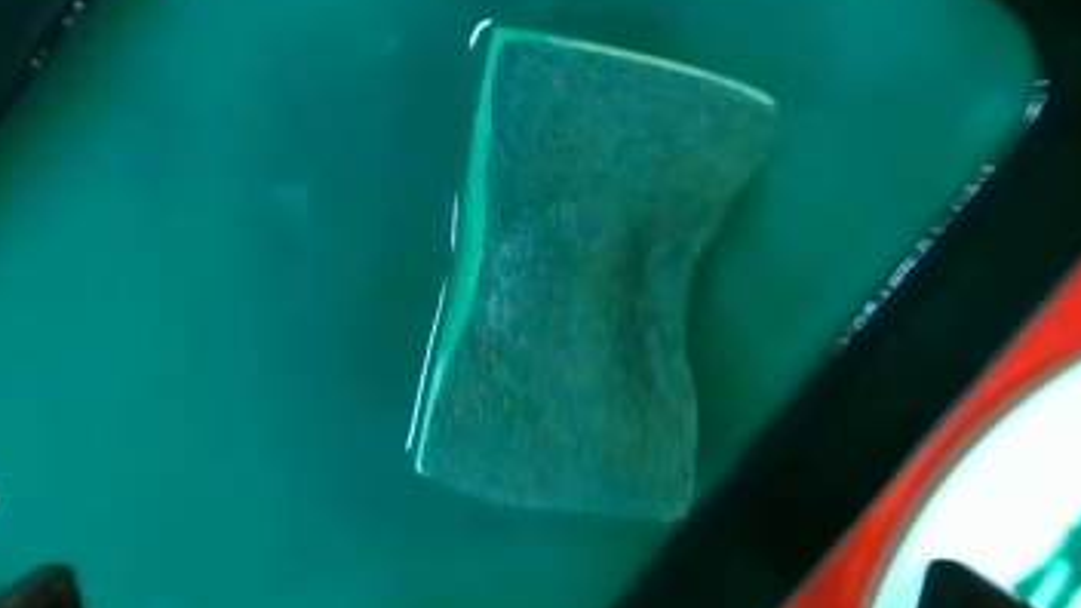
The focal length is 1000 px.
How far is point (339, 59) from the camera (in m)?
0.203
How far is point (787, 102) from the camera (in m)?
0.212
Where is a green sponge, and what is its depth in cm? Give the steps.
Position in the image: (621, 139)
Opposite edges: (550, 507), (637, 55)
Span in pixels = √((637 - 550)² + (507 - 55)²) = 460 px
Actual span ≈ 10.0 cm
Depth = focal length · actual span / span in pixels = 1000 · 10.0 / 460 = 21.7 cm
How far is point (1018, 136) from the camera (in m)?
0.217
